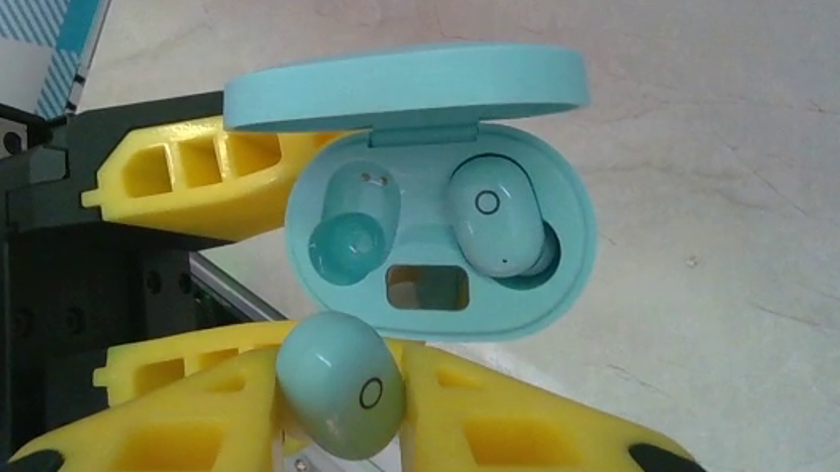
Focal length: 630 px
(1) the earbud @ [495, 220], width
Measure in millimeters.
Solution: Roughly 15 millimeters.
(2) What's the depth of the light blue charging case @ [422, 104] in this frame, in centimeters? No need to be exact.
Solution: The depth is 8 centimeters.
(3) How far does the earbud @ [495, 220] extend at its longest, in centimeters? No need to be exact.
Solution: Estimated 2 centimeters.
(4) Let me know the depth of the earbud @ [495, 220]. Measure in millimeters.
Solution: Depth: 106 millimeters.
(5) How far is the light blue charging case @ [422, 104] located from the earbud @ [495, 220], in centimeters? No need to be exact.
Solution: My estimate is 3 centimeters.
